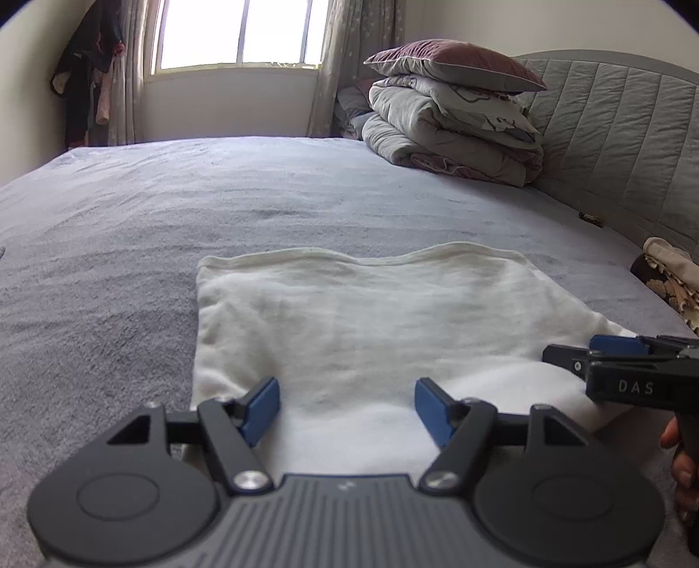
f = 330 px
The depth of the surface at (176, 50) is 1.679 metres.
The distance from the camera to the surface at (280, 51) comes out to 1.953 metres.
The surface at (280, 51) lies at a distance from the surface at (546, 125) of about 2.110 metres.
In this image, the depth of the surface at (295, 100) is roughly 2.106 metres.
